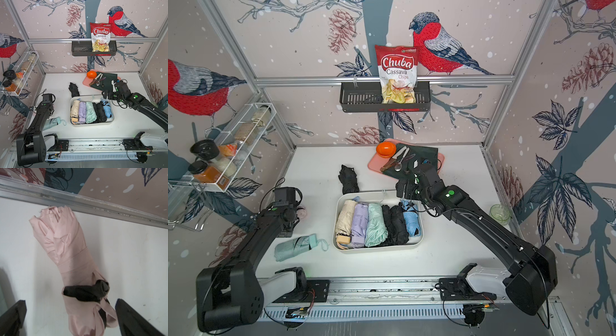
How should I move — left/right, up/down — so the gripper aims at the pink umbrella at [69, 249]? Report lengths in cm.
Left: 0.2 cm, up: 3.7 cm.

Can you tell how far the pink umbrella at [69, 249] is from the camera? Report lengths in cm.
11.4 cm.

